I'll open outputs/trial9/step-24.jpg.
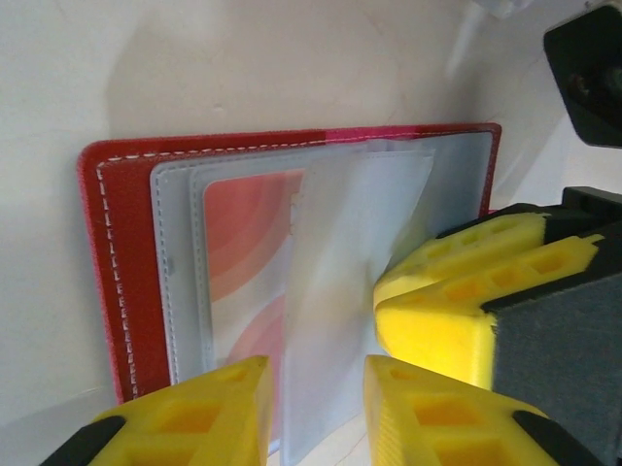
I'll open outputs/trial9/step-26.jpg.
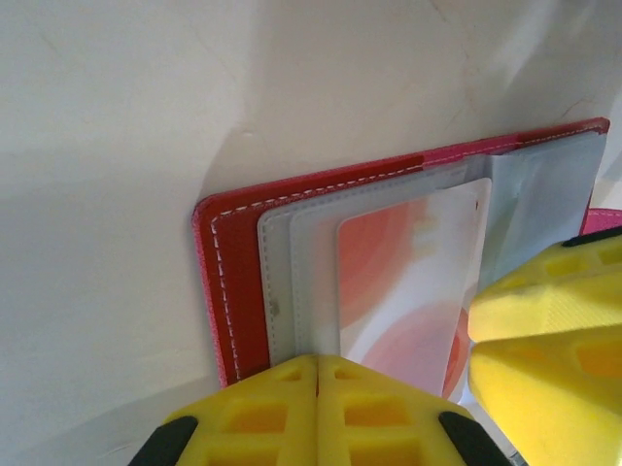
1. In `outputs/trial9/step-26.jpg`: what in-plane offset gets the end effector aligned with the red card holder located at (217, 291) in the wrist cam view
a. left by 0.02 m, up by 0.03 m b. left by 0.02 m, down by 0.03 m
a
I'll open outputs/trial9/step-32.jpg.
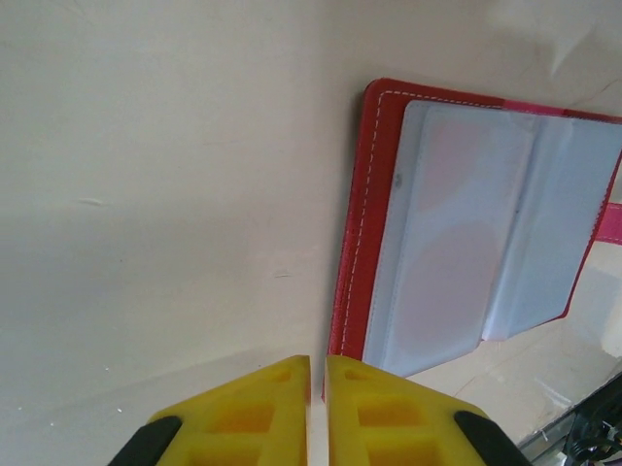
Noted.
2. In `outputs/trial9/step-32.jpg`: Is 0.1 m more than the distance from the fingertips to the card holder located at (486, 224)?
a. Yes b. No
a
